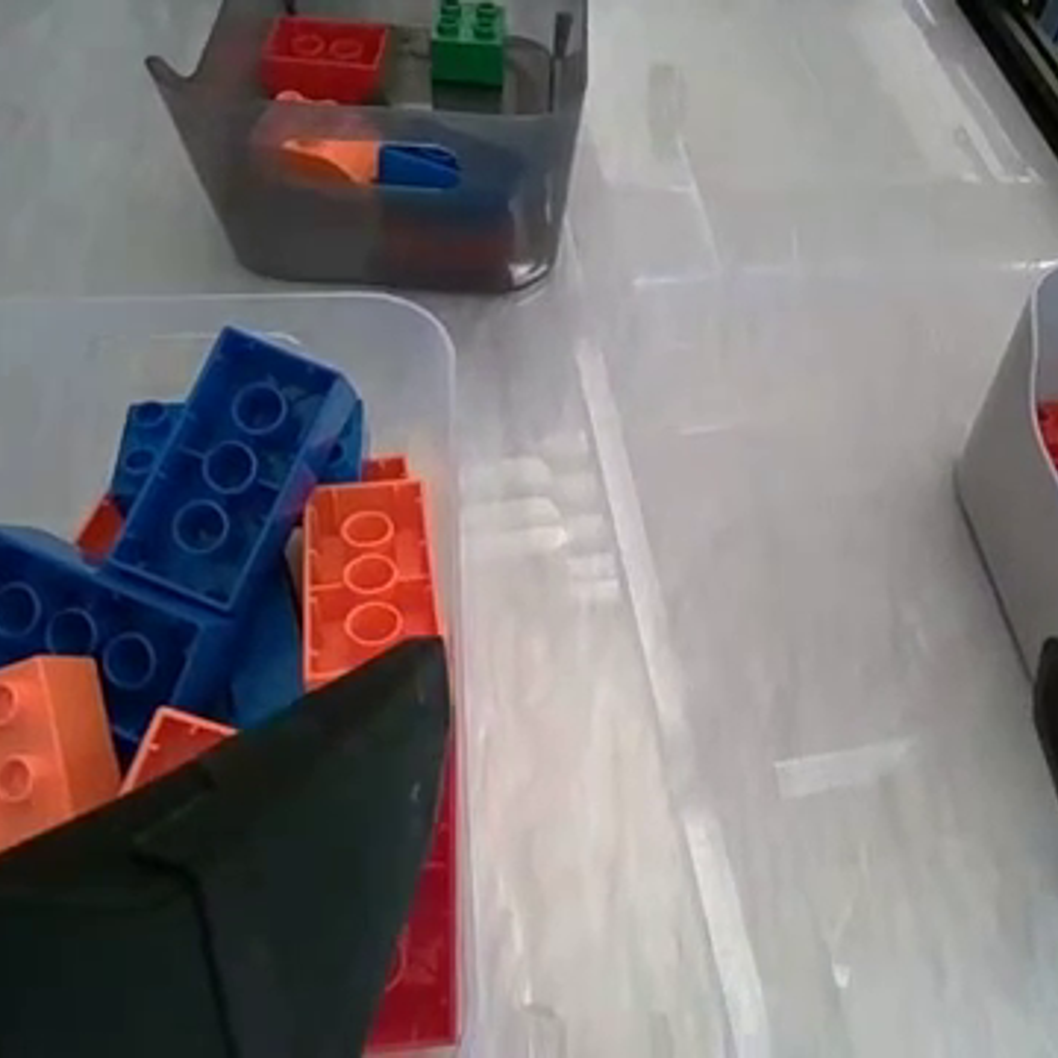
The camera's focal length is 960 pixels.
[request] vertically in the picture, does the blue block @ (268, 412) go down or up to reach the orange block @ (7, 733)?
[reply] down
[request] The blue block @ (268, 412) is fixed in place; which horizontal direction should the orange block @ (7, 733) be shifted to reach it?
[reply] right
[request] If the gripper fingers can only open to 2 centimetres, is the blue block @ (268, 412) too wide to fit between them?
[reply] yes
